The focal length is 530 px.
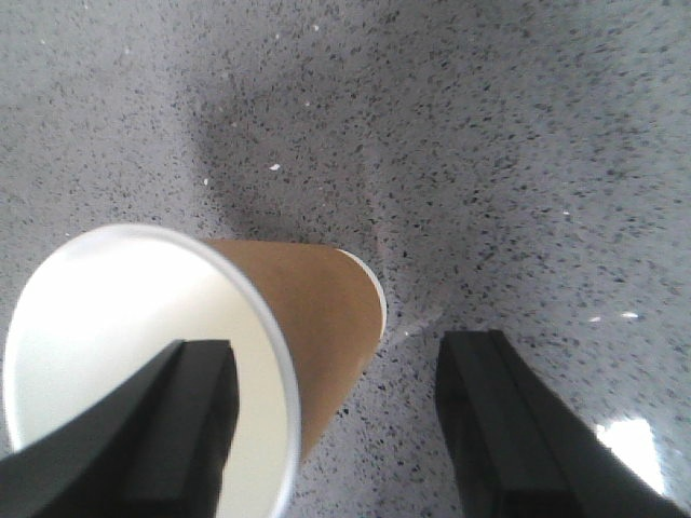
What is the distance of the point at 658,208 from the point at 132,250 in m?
0.19

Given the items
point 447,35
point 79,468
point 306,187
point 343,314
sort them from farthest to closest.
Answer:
point 306,187 → point 447,35 → point 343,314 → point 79,468

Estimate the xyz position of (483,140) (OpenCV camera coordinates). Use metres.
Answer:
(0.063, -0.041, 0.225)

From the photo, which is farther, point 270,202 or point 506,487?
point 270,202

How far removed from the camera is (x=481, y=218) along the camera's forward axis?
8.86 inches

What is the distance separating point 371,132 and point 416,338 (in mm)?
95

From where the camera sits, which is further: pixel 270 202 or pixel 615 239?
pixel 270 202

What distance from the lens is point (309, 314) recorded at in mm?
145

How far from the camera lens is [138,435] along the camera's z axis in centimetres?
8.0

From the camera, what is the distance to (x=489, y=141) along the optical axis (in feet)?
0.73

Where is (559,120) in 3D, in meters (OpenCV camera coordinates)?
(0.091, -0.047, 0.215)

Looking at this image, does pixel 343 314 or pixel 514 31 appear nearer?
pixel 343 314

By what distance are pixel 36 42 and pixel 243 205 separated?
0.17 meters

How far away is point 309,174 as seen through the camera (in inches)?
10.12

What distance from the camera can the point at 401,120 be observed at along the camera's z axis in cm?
23.8

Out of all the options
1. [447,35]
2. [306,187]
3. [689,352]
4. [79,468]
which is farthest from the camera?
[306,187]

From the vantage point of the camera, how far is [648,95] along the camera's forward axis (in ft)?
0.67

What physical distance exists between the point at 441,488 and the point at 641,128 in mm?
169

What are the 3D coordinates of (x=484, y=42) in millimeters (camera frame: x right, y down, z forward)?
(64, -82, 225)

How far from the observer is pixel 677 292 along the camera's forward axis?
0.20m

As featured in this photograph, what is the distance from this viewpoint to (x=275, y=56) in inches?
10.33

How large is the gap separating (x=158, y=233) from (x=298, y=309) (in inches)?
1.61

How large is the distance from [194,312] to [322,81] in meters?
0.14
